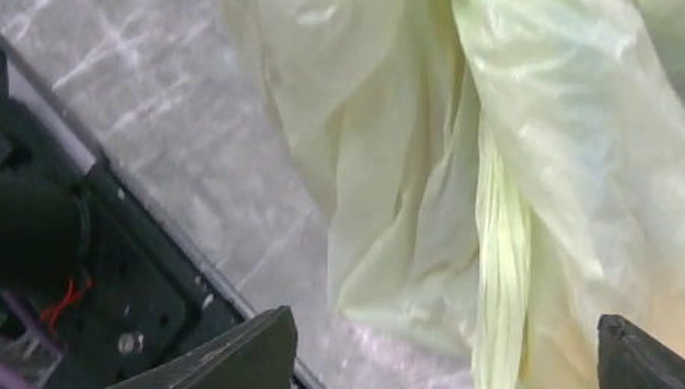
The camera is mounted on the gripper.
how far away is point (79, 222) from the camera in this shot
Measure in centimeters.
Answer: 38.5 cm
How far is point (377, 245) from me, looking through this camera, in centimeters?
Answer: 23.6 cm
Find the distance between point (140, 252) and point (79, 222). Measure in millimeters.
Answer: 39 mm
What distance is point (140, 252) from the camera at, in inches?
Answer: 14.7 in
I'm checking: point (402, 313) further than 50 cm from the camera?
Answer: no
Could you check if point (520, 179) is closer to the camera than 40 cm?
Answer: yes
